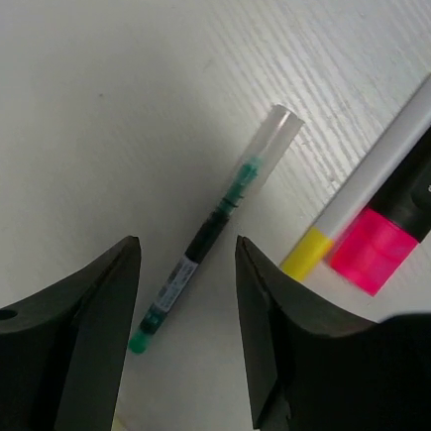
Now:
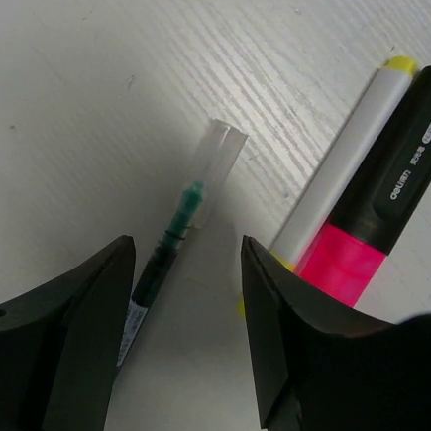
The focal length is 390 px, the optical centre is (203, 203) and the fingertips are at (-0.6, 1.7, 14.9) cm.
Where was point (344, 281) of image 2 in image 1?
[376, 261]
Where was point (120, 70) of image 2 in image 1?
[199, 54]
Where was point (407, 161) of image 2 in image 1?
out of view
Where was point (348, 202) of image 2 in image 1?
[388, 190]
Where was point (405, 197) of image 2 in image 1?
out of view
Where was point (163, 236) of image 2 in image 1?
[219, 202]
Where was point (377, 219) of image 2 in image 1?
[413, 208]
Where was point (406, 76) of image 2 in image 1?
out of view
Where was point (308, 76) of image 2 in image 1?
[365, 75]
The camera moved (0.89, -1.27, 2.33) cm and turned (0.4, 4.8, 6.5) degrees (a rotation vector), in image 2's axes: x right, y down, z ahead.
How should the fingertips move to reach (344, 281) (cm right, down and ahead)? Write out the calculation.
In image 1: (376, 261)
Lens distortion: small
With the camera's turn undone = (376, 261) rotated by (-0.4, -4.8, -6.5) degrees = (344, 244)
Disparity in y = 244 - 281 = -37 px
Pixels from centre = 244 - 203 = 41 px
Depth = (focal length * move down - pixels from centre * move ahead) / disparity = (390 * (-1.27) - 41 * 2.33) / (-37) = (-495.3 - 95.53) / (-37) = -590.83 / (-37) = 16.0 cm
Right of the camera = (x - centre x) * depth / focal length = (344 - 203) * 16.0 / 390 = 5.8 cm
Down from the camera = (y - centre y) * depth / focal length = (281 - 203) * 16.0 / 390 = 3.2 cm
Offset = (right, down, depth) - fingertips = (5.8, 3.2, 16.0) - (-0.6, 1.7, 14.9) = (6.4, 1.5, 1.1) cm
Between the fingers? no
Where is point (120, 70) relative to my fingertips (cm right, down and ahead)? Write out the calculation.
In image 1: (199, 54)
Lens distortion: small
With the camera's turn undone = (199, 54) rotated by (-0.4, -4.8, -6.5) degrees = (150, 59)
Disparity in x = 150 - 120 = 30 px
Pixels from centre = 150 - 203 = -53 px
Depth = (focal length * move right - pixels from centre * move ahead) / disparity = (390 * 0.89 - (-53) * 2.33) / 30 = (347.1 - (-123.49)) / 30 = 470.59 / 30 = 15.7 cm
Right of the camera = (x - centre x) * depth / focal length = (120 - 203) * 15.7 / 390 = -3.3 cm
Down from the camera = (y - centre y) * depth / focal length = (70 - 203) * 15.7 / 390 = -5.4 cm
Offset = (right, down, depth) - fingertips = (-3.3, -5.4, 15.7) - (-0.6, 1.7, 14.9) = (-2.7, -7.1, 0.8) cm
Between the fingers? no
